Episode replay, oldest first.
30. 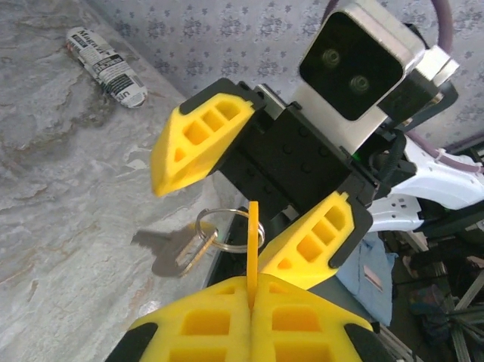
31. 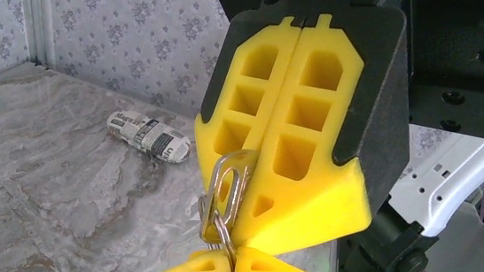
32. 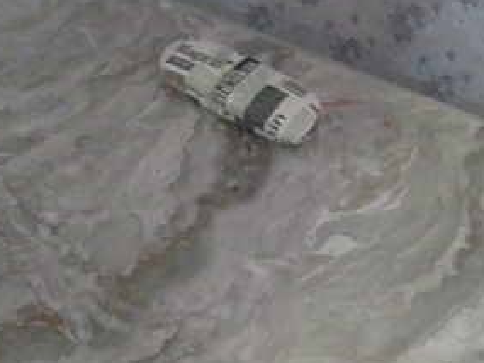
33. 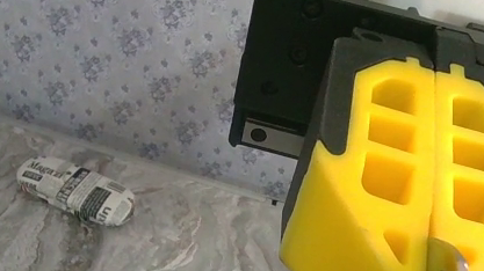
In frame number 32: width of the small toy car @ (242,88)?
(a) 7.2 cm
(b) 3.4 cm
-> (a)
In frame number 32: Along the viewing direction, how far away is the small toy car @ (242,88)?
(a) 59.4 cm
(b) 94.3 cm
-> (a)
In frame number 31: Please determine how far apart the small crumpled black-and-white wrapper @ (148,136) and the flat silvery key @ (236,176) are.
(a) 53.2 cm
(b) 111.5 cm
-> (a)
